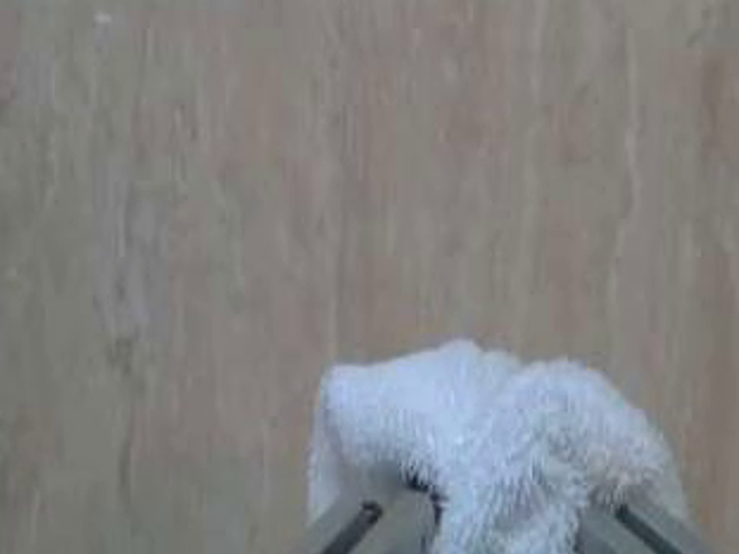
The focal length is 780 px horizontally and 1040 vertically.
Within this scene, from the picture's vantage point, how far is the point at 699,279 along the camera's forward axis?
353mm

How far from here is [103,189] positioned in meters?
0.349

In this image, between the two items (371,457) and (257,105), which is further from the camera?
(257,105)

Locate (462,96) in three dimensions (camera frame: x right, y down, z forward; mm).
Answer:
(42, -62, 345)

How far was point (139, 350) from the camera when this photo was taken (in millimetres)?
356

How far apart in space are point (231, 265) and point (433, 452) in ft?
0.649

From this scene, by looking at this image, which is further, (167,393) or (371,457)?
(167,393)

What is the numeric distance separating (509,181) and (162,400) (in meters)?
0.173

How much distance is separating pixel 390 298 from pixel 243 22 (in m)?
0.112

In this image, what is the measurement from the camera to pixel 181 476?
1.186ft

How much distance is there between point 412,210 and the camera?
350 mm

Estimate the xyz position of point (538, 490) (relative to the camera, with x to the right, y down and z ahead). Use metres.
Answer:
(0.035, 0.033, 0.159)

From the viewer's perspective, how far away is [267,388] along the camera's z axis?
35.8cm

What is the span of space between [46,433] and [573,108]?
26.2 cm

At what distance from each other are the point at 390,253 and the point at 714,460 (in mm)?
174

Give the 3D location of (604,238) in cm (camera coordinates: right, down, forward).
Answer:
(11.0, -1.4, 35.1)

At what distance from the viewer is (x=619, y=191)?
349mm

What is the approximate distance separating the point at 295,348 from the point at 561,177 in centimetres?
13.5

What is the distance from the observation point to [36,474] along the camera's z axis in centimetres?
36.1

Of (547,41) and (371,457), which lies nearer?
(371,457)

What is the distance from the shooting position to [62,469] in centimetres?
36.1
